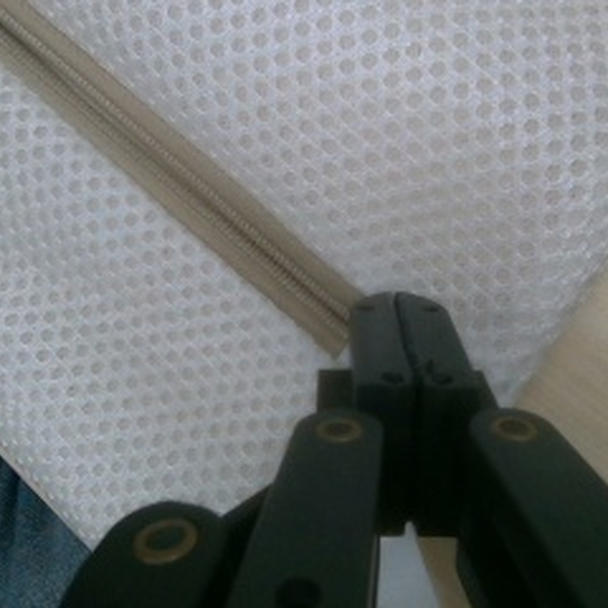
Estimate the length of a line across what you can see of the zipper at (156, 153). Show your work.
Actual size ≈ 1.3 cm
Opposite edges: (135, 178), (175, 132)
Apparent size = sqrt((175 - 135)^2 + (178 - 132)^2) = 61 px
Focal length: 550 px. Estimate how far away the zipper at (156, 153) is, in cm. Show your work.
Distance from the camera = focal length * actual size / apparent size = 550 * 1.3 / 61 = 11.7 cm
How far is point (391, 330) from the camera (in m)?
0.084
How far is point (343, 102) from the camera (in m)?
0.112
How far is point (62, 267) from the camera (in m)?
0.124
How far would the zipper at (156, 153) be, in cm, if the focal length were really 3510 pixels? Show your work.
Distance from the camera = focal length * actual size / apparent size = 3510 * 1.3 / 61 = 74.8 cm
